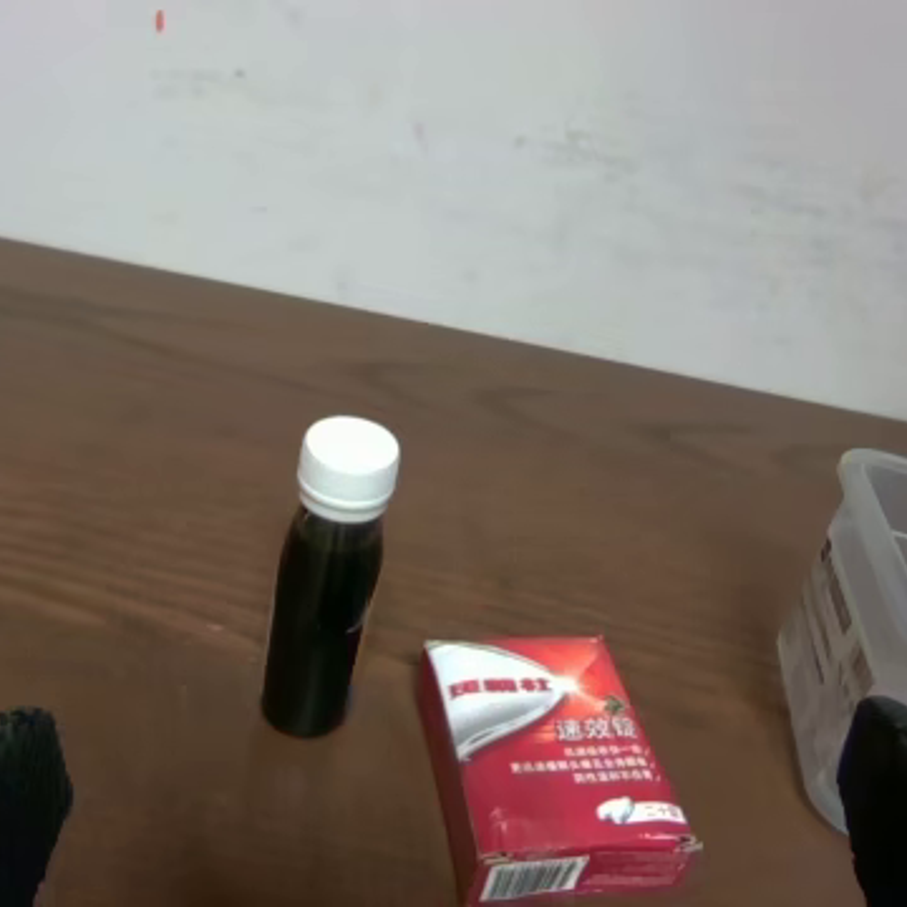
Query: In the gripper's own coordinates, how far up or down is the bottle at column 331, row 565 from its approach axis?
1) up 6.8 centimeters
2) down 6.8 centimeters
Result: 2
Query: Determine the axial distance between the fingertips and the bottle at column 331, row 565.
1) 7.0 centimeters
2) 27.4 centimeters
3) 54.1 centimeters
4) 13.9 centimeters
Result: 4
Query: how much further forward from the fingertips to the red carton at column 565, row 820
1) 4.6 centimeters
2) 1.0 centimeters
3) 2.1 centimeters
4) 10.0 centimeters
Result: 4
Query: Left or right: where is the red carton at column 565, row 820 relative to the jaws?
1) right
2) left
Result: 1
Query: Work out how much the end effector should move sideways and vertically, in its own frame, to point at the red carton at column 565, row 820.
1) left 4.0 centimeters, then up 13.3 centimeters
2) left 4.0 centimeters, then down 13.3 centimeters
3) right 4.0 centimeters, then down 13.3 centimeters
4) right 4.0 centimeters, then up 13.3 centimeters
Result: 3
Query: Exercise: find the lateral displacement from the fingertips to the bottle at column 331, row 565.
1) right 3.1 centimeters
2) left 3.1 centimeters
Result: 2
